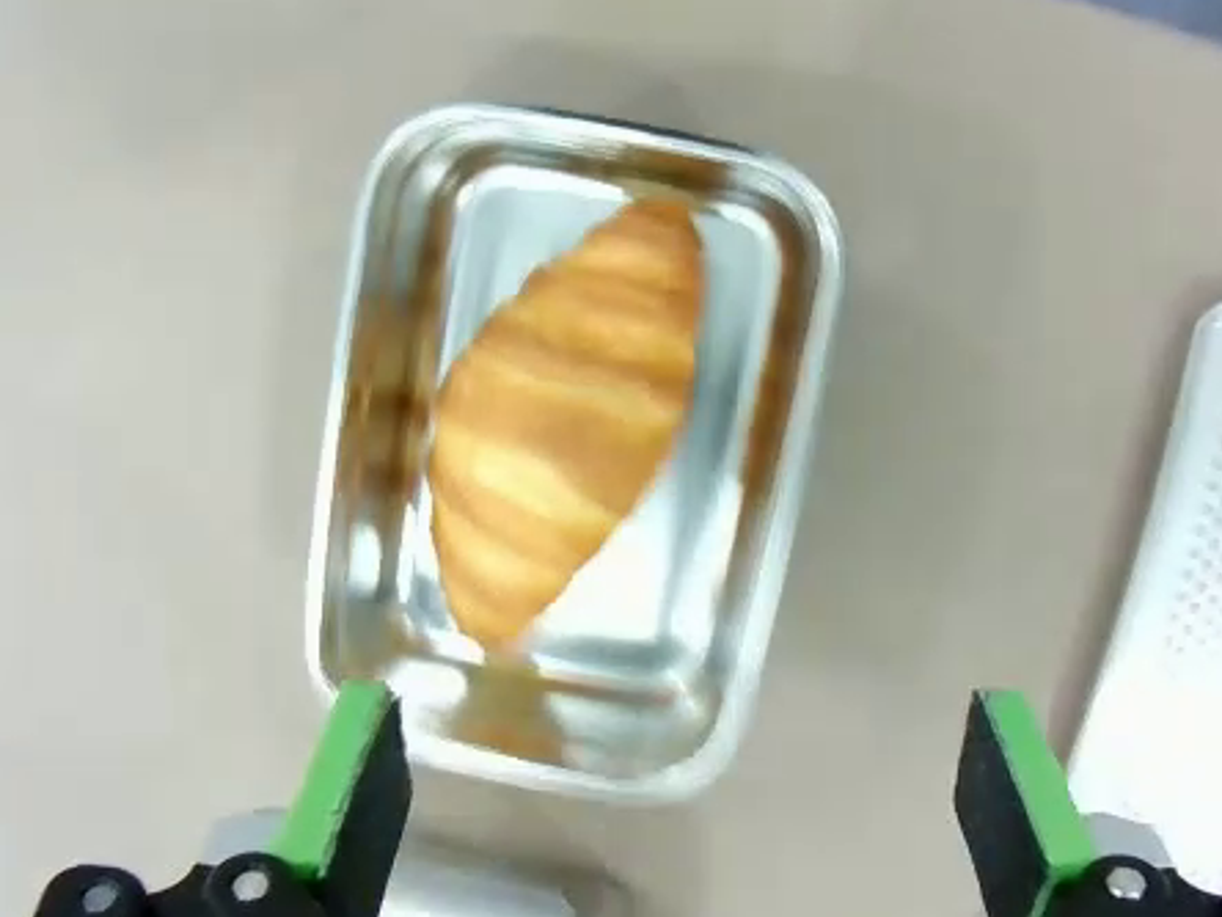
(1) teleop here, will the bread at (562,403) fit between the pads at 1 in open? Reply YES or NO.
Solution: NO
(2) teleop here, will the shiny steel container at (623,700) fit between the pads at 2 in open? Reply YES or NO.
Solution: NO
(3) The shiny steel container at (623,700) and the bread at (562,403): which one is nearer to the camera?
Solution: The bread is nearer.
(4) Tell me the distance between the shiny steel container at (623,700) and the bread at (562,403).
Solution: About 108 mm, straight-line.
